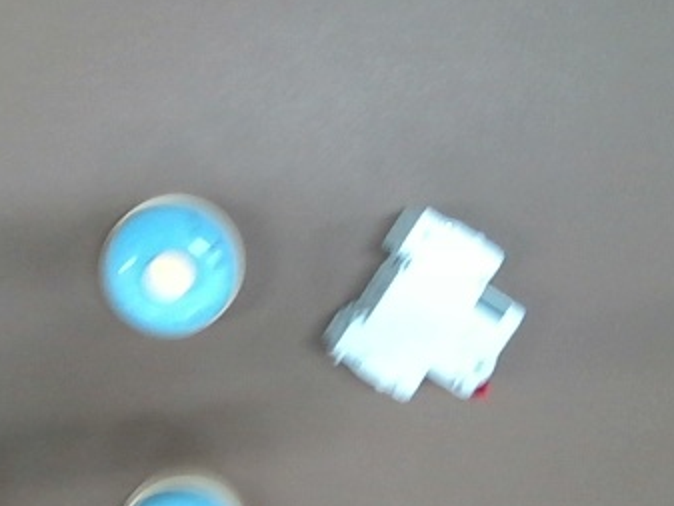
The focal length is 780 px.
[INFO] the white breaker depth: 35.0 centimetres.
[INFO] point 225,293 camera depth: 34.5 centimetres.
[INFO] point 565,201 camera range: 39.0 centimetres.
